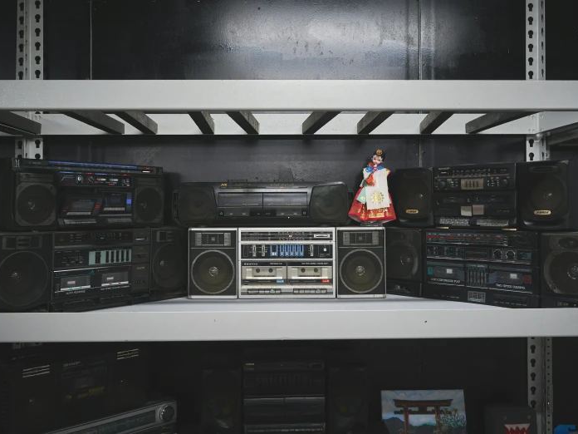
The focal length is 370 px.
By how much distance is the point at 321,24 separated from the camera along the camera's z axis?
4.32 ft

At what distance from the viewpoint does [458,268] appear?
102cm

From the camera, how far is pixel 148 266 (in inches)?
40.8

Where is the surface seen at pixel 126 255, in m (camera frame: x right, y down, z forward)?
(-0.45, 0.11, 1.01)

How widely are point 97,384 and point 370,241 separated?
845 mm

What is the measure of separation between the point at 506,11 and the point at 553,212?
0.83m

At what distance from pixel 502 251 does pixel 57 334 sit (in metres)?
1.09

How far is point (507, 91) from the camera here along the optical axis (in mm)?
761

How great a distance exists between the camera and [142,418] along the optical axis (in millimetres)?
1035

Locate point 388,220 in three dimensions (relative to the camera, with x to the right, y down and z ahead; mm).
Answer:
(324, 12, 1203)

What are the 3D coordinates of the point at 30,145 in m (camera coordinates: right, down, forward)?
(-0.87, -0.24, 1.24)

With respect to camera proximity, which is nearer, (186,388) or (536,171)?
(536,171)

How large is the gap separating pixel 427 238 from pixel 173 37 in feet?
3.59

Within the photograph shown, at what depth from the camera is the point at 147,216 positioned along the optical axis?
1087 millimetres

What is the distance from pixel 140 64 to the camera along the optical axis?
130cm

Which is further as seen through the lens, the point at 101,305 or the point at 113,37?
the point at 113,37

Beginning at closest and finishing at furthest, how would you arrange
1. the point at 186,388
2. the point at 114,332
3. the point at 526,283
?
1. the point at 114,332
2. the point at 526,283
3. the point at 186,388

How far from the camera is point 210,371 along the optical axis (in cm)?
102

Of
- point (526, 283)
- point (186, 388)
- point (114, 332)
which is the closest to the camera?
point (114, 332)

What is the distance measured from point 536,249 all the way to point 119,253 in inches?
43.1

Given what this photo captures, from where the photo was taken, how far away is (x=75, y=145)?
1.27m

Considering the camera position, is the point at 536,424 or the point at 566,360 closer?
the point at 536,424

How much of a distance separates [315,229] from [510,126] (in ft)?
2.52
